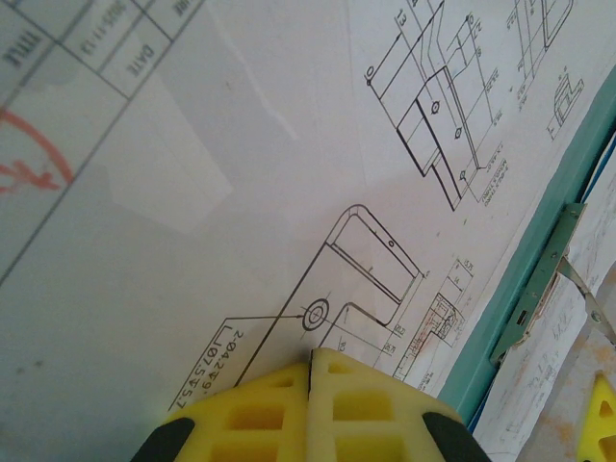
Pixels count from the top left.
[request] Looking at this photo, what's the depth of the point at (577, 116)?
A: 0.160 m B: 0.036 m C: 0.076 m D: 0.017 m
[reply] A: 0.160 m
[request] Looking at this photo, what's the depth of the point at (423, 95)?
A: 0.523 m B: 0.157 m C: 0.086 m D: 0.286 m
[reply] C: 0.086 m
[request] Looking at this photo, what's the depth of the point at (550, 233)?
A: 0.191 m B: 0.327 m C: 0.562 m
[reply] A: 0.191 m
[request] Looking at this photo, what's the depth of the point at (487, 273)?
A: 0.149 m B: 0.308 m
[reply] A: 0.149 m
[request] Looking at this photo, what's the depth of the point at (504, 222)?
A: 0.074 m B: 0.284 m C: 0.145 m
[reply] C: 0.145 m
